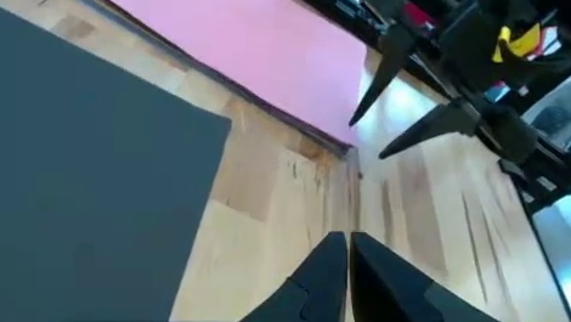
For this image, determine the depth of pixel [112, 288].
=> 0.186 meters from the camera.
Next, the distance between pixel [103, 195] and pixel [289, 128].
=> Close to 0.167 meters.
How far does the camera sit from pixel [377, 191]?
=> Its depth is about 0.350 meters.
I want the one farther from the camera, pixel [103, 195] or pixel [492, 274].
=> Pixel [492, 274], I'd say.
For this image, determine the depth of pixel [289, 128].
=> It's 0.340 meters away.
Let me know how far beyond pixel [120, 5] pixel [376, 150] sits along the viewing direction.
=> Close to 0.076 meters.
